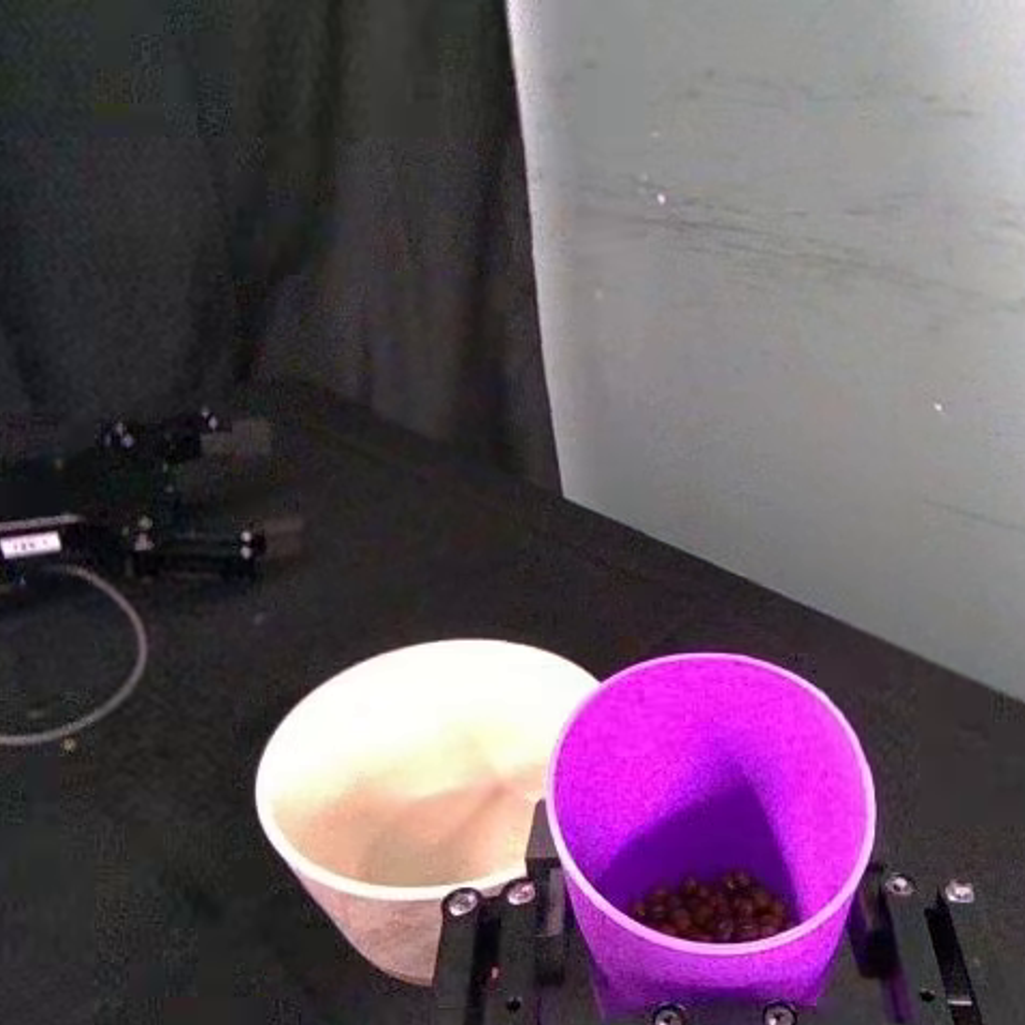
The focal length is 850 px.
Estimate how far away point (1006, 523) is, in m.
0.736
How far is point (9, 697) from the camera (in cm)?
44.1
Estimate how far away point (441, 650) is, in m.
0.363
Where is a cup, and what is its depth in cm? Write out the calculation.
Position in the image: (398, 785)
Opposite edges: (314, 898), (532, 650)
Size in pixels = √((532 - 314)² + (898 - 650)²) = 330 px
Physical size ≈ 12.9 cm
Depth = focal length × physical size / size in pixels = 850 × 12.9 / 330 = 33.2 cm
